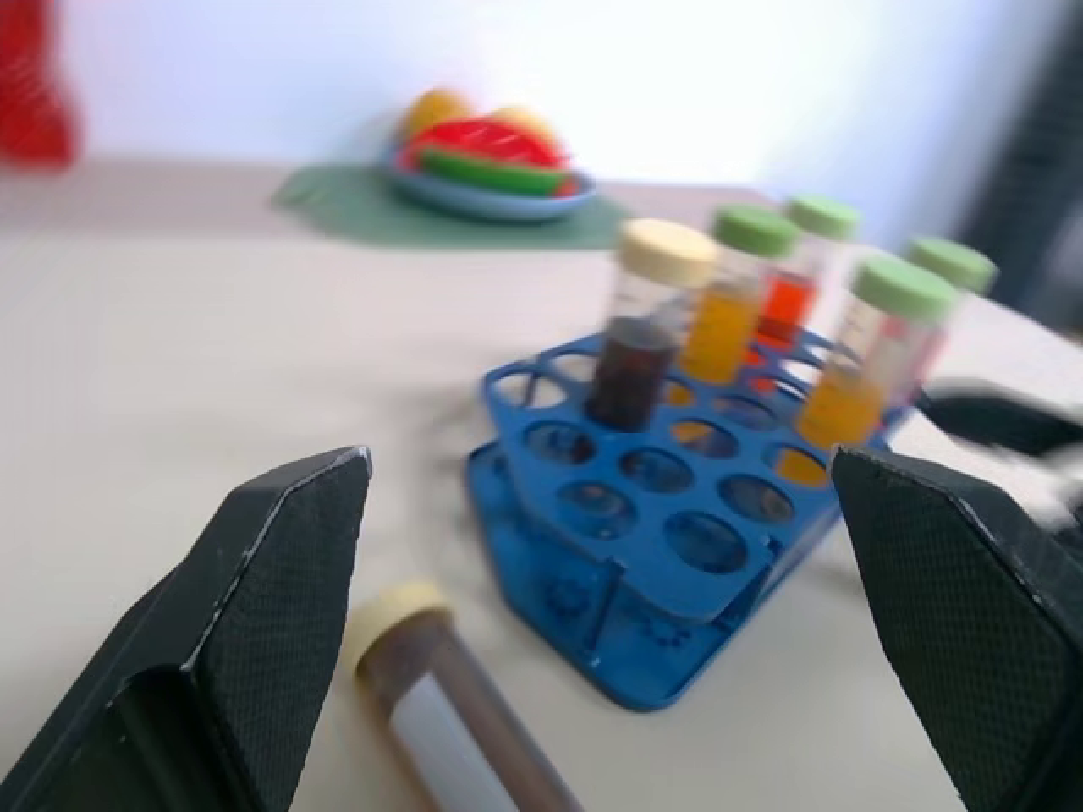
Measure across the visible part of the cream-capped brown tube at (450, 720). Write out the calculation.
Real size ≈ 2.9 cm
Endpoints: (403, 752), (497, 690)
Size in pixels = sqrt((497 - 403)^2 + (752 - 690)^2) = 113 px
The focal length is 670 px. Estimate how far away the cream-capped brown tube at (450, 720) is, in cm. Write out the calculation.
Distance from the camera = focal length * real size / size in pixels = 670 * 2.9 / 113 = 17.2 cm
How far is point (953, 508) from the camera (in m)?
0.073
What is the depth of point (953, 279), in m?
0.287
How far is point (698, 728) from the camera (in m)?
0.208
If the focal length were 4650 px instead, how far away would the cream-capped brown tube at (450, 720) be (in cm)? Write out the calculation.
Distance from the camera = focal length * real size / size in pixels = 4650 * 2.9 / 113 = 119.3 cm
